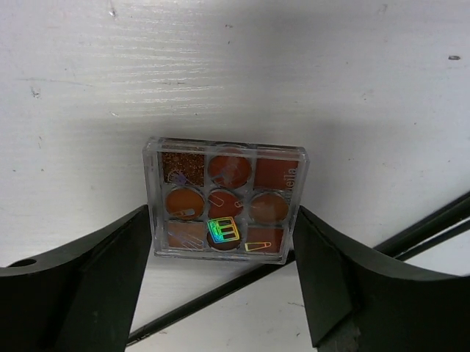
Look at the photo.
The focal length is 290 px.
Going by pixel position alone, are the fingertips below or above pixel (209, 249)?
above
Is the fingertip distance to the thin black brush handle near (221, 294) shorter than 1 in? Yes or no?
no
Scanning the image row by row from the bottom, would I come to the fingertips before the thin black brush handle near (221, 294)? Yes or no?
no
